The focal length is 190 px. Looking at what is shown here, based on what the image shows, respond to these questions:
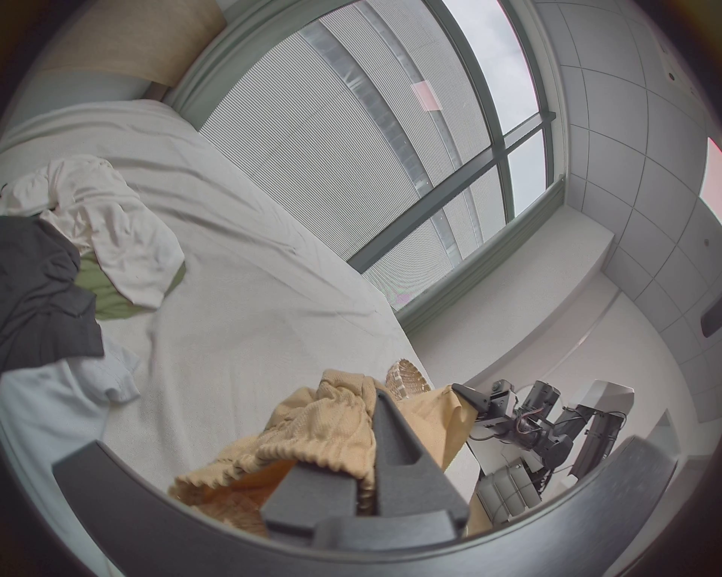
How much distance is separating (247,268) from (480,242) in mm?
2064

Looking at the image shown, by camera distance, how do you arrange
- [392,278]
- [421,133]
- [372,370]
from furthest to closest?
[392,278]
[421,133]
[372,370]

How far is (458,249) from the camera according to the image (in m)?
1.730

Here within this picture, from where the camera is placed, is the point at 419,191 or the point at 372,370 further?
the point at 419,191

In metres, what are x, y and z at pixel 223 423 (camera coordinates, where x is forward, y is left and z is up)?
(0.182, 0.172, -0.167)

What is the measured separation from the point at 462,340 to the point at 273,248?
6.209ft

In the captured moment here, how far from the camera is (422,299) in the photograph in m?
1.845

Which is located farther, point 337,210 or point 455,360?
point 455,360

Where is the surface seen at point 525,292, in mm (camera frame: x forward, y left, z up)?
(1627, -1681, -24)

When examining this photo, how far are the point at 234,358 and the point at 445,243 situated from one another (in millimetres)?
1738

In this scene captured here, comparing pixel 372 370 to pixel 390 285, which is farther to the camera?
pixel 390 285

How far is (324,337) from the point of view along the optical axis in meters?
0.506

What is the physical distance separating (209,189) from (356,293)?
0.773m

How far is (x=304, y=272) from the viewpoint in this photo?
26.08 inches

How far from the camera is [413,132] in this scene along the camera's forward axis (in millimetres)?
1039

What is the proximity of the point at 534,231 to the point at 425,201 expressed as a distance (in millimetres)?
1548

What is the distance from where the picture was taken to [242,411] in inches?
8.43

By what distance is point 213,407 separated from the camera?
0.605ft

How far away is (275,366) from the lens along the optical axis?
317 mm

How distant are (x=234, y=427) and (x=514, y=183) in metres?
2.435

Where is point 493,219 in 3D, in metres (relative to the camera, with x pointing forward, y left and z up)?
(1.658, -1.323, 0.702)

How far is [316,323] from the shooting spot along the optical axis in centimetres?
51.8

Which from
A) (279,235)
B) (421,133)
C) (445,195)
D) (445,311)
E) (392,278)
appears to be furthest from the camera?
(445,311)
